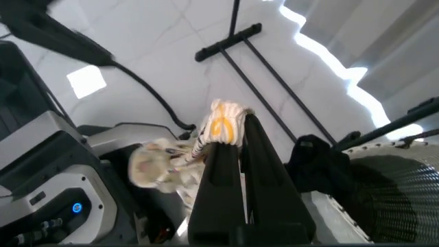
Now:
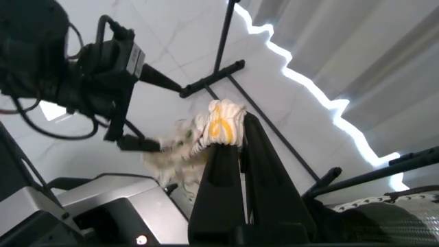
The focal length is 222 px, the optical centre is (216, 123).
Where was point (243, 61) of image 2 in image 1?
[259, 24]
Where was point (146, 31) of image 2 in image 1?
out of view
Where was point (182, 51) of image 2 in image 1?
[198, 17]
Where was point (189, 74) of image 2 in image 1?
[205, 38]
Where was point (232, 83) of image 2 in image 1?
[249, 47]
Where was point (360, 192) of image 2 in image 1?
hidden
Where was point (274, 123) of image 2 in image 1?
[290, 87]
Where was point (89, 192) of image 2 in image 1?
[108, 137]
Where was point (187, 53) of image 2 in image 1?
[203, 19]
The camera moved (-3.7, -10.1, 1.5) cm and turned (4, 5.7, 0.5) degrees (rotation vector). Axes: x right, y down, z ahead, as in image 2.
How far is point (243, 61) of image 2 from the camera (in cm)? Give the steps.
Same point in image 1: (259, 24)
Lens distortion: small
With the camera's turn undone = (259, 24) rotated by (-4, -5.7, -0.5) degrees = (235, 43)
Shift in y = 43 − 61 = -18 px
Pixels from centre = 43 − 123 = -80 px
Depth = (focal length × move down − pixels from centre × move ahead) ÷ shift = (222 × (-10.1) − (-80) × 1.5) ÷ (-18) = (-2242.2 − (-120)) ÷ (-18) = -2122.2 ÷ (-18) = 117.9 cm
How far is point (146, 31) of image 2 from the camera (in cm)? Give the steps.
Same point in image 1: out of view, so can't triangulate
Depth by eye ≈ 120.2 cm
